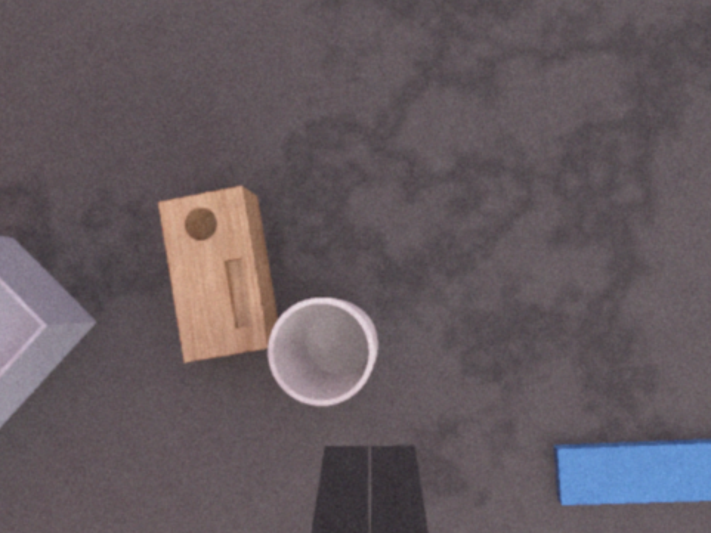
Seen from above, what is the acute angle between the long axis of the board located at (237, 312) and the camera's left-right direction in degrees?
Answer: Around 80°.
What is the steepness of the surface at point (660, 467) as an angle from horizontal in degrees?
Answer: Around 0°.
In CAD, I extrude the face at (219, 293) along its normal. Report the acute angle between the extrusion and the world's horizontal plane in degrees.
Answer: Around 90°.
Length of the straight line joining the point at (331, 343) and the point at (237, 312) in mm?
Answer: Around 46 millimeters.
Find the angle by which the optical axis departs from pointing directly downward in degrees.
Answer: Around 8°.
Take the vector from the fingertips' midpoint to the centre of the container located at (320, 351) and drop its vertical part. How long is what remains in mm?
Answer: Around 35 millimeters.
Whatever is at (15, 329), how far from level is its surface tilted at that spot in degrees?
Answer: Around 0°.
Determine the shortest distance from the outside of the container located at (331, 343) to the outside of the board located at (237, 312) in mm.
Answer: Around 10 millimeters.
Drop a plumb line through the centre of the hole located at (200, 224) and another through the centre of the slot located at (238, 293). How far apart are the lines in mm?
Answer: Around 36 millimeters.
